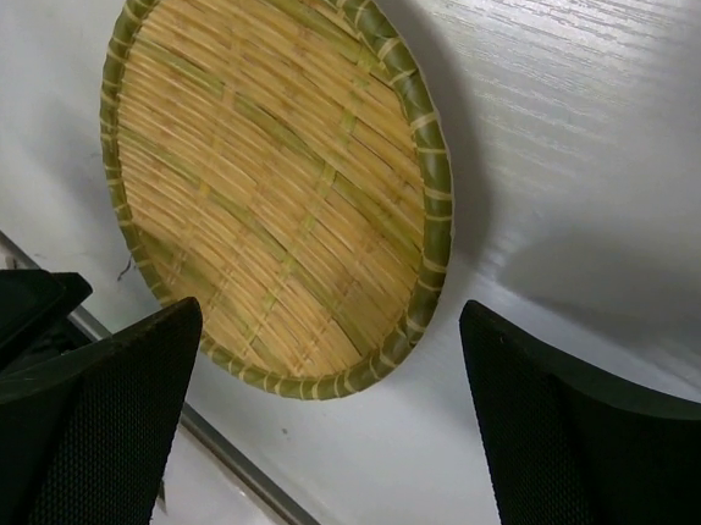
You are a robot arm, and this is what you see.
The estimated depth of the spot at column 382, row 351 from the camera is seventeen centimetres.
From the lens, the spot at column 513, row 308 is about sixteen centimetres away.
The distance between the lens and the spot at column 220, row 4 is seventeen centimetres.
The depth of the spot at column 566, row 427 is eight centimetres.
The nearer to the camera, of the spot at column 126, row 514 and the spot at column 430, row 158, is the spot at column 126, row 514.
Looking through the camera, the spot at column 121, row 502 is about ten centimetres away.
